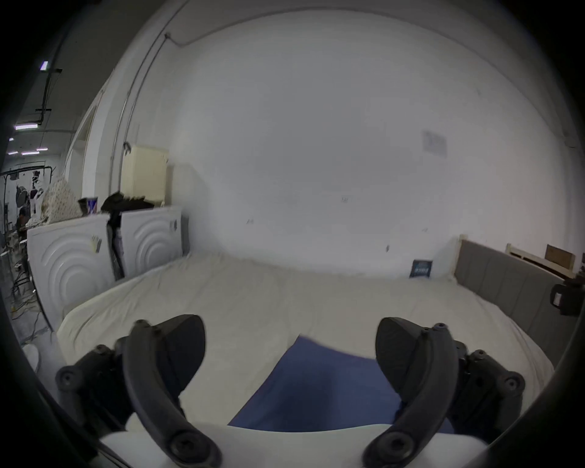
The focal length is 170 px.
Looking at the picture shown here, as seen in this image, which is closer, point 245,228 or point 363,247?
point 363,247

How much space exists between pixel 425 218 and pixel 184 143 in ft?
6.752

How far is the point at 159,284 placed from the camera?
657mm

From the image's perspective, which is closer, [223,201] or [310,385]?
[310,385]

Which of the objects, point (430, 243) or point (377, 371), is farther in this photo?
point (430, 243)

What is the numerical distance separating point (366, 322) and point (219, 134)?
60.89 inches

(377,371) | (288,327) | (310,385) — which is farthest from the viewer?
(288,327)

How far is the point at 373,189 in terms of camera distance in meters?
1.026

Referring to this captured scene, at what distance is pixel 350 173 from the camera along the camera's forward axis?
1038 mm

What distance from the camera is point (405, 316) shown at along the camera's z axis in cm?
56.7

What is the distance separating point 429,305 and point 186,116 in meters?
2.299

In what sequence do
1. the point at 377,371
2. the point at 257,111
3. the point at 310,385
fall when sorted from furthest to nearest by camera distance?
the point at 257,111 > the point at 377,371 > the point at 310,385

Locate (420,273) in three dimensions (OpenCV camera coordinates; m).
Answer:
(0.932, 0.284, 1.030)

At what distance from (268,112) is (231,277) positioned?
1146 mm

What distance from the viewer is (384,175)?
0.994m

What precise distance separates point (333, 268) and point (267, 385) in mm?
925

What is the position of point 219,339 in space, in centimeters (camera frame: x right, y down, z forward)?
(-22.2, 31.8, 43.4)

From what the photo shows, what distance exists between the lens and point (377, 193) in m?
1.024

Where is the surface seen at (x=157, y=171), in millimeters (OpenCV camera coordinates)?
(-1143, -537, 1110)

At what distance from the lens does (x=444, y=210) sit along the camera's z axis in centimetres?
93.2

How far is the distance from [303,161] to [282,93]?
57.6 centimetres

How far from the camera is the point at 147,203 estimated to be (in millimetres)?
940

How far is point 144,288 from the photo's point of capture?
1.927 ft
